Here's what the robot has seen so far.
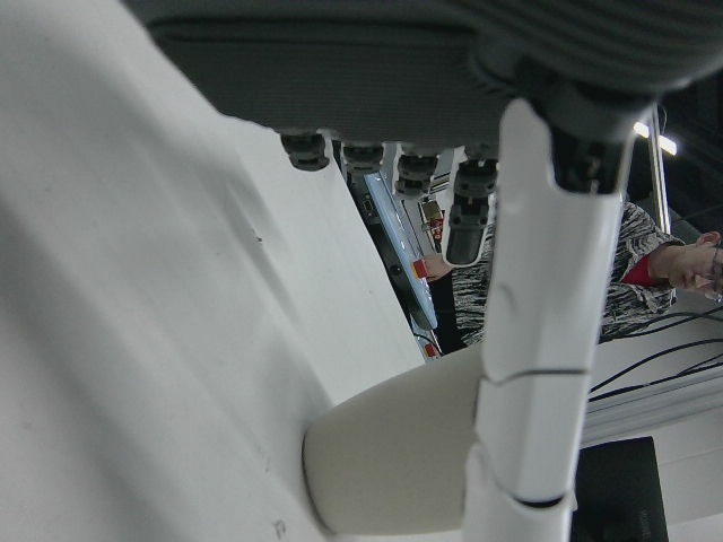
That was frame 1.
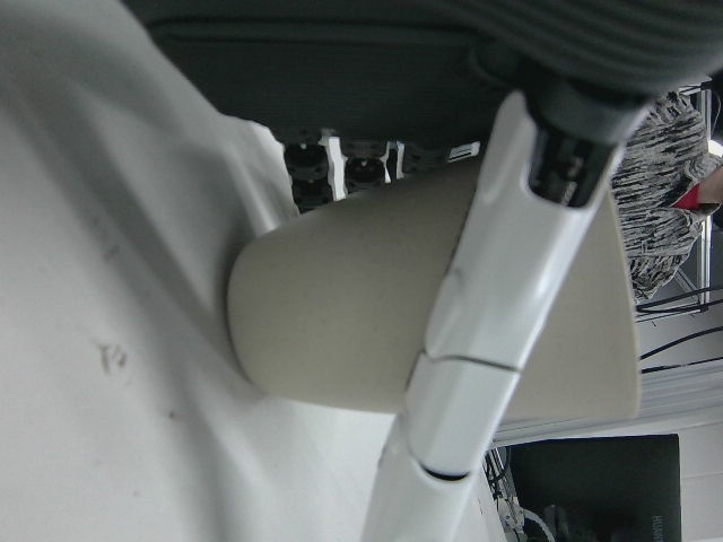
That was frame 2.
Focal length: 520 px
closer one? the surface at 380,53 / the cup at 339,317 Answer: surface at 380,53
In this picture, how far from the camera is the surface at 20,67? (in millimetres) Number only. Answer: 105
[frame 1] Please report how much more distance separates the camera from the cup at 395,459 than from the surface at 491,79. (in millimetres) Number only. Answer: 136
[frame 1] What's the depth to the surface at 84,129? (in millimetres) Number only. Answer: 162
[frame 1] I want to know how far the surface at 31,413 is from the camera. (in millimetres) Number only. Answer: 112
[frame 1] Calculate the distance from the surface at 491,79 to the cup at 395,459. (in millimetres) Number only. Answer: 172
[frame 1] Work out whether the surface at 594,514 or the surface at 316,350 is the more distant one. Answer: surface at 594,514
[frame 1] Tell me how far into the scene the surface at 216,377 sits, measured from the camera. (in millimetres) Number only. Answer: 188
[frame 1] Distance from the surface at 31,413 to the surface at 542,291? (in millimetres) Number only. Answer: 108
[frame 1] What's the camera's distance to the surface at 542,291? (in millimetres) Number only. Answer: 77
